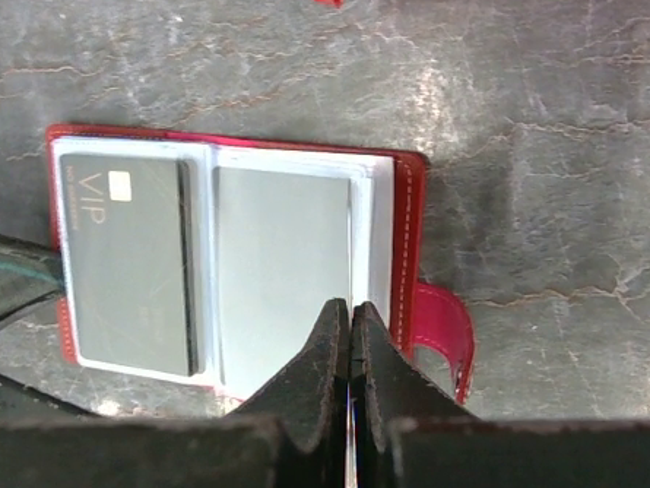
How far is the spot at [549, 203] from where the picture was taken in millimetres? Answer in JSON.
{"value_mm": 163}

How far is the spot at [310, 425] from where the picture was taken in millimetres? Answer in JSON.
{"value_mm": 75}

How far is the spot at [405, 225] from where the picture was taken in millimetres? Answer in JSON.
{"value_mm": 182}

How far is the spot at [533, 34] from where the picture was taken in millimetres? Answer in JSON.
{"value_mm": 155}

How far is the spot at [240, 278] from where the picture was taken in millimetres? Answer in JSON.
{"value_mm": 208}

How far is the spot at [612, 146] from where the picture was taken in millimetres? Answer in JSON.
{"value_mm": 152}

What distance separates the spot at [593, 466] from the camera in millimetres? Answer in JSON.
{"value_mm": 32}

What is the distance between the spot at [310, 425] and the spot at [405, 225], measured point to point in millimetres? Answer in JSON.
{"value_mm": 114}

